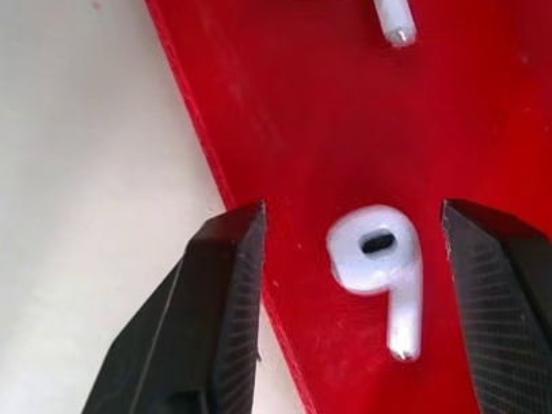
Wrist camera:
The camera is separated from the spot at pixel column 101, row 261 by 0.12 meters.
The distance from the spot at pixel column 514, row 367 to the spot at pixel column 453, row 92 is 0.07 meters.
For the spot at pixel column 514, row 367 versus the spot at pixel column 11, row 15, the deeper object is the spot at pixel column 11, row 15.
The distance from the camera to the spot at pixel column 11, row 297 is 0.12 meters.
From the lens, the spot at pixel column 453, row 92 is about 0.12 meters away.
